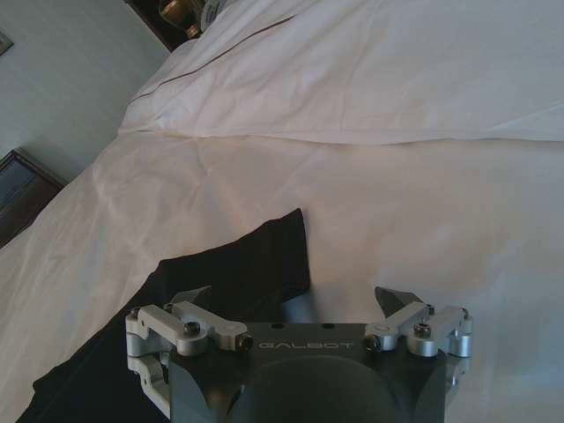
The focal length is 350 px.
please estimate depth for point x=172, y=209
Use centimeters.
The depth is 50.8 cm.
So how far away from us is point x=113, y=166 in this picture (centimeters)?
Close to 89.8 cm.
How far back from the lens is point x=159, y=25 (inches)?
Depth: 120.4 in.
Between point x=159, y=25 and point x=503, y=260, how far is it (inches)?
It's about 139.6 in.
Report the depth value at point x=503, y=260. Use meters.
Close to 0.184 m.
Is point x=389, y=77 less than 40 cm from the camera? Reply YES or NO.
YES
